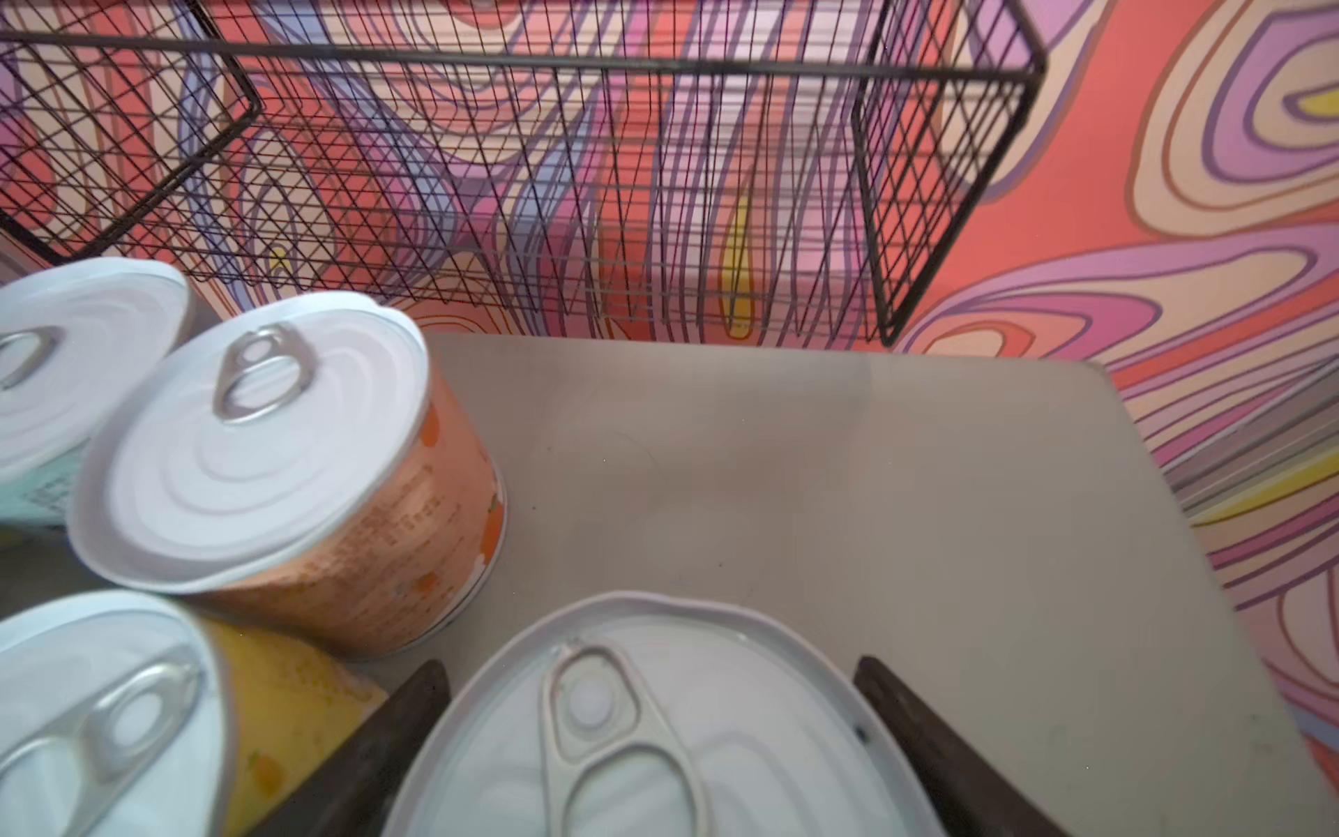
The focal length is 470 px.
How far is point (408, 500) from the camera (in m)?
0.106
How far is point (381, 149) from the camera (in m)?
0.354
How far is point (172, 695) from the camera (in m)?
0.077
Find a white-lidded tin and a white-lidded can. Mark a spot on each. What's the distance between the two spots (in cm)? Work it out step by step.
White-lidded tin: pixel (602, 751), depth ≈ 6.4 cm
White-lidded can: pixel (290, 486), depth ≈ 9.7 cm
Offset in the image plane ≈ 7.3 cm
Depth offset = 9.7 - 6.4 = 3.3 cm
Distance = √(offset in the image plane² + depth offset²) = √(7.3² + 3.3²) = 8.0 cm
